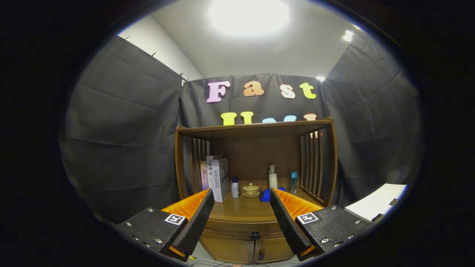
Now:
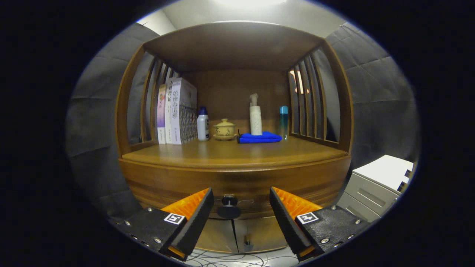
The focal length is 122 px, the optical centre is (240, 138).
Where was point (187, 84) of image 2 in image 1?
[222, 160]
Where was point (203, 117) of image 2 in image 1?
[236, 184]
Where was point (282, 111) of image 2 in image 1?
[293, 176]
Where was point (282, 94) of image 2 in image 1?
[295, 157]
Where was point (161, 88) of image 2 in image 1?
[202, 164]
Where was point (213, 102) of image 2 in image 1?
[241, 166]
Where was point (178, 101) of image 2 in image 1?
[219, 177]
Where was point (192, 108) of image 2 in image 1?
[226, 175]
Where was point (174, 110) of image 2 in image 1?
[216, 183]
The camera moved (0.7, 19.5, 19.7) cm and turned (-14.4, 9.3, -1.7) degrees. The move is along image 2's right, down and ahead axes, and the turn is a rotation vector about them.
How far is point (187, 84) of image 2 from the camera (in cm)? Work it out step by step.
In image 1: (222, 160)
Lens distortion: too large to triangulate
Estimated depth ≈ 37.1 cm
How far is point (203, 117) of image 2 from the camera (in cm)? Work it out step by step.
In image 1: (236, 184)
Lens distortion: too large to triangulate
Estimated depth ≈ 40.0 cm
